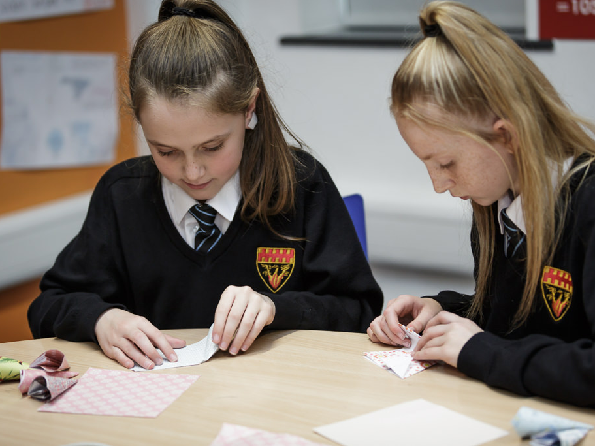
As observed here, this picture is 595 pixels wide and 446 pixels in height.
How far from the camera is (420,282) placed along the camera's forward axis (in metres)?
2.88

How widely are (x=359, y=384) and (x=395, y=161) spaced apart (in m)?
1.89

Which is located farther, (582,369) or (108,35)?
(108,35)

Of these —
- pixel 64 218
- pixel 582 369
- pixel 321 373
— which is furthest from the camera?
pixel 64 218

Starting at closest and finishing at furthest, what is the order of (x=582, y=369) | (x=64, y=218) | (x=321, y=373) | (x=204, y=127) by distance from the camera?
(x=582, y=369) → (x=321, y=373) → (x=204, y=127) → (x=64, y=218)

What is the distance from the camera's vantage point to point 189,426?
0.92m

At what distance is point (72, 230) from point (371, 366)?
1.90m

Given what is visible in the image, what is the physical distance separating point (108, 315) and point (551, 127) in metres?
0.81

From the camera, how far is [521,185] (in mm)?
1039

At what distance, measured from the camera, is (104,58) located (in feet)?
9.20

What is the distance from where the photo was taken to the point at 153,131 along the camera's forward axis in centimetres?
127

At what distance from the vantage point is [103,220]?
1479 millimetres

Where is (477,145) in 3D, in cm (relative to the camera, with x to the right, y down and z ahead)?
(27, -12, 104)

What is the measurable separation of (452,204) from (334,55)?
782 mm

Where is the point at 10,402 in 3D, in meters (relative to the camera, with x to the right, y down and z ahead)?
(-0.43, 0.27, 1.03)

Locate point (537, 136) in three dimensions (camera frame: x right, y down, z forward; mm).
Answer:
(355, -129, 1019)

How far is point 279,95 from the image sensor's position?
294 cm

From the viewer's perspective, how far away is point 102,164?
2.86 meters

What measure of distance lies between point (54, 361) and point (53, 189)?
1726 millimetres

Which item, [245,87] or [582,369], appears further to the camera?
[245,87]

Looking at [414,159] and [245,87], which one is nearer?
[245,87]

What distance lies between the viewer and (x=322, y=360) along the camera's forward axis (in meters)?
1.11

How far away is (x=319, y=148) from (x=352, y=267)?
5.39 feet
